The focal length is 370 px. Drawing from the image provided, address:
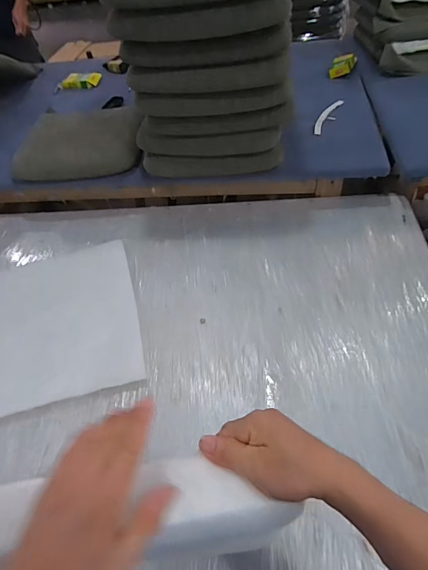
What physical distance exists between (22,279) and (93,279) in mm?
220

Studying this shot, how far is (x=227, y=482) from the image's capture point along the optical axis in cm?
36.9

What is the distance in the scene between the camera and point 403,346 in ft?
2.932

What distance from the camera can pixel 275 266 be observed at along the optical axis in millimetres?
1085

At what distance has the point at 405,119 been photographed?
4.230 feet

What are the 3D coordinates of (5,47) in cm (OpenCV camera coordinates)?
(-107.5, -122.5, 189.3)

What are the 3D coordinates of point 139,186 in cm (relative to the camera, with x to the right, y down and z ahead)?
(-25.8, -34.4, 128.1)

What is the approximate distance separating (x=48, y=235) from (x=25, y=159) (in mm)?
257

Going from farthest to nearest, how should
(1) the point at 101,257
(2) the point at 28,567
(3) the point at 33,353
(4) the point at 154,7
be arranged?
(1) the point at 101,257, (3) the point at 33,353, (4) the point at 154,7, (2) the point at 28,567

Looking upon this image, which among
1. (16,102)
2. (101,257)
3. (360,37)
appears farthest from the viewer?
(16,102)

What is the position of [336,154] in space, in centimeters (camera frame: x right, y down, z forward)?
(41.0, -43.9, 123.4)

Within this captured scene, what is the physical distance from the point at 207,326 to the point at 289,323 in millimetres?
220

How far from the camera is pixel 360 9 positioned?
147.4cm

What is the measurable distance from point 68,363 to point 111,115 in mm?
940

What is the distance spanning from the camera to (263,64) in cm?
93.1

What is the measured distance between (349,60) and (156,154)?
0.896m

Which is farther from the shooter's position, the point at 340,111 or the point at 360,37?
the point at 360,37

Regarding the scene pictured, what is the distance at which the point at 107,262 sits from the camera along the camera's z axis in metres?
1.168

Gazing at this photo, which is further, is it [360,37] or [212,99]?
[360,37]

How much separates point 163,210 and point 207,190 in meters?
0.182

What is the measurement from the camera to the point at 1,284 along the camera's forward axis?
112.3 cm

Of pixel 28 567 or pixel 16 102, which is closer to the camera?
pixel 28 567

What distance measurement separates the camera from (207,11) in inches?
32.24
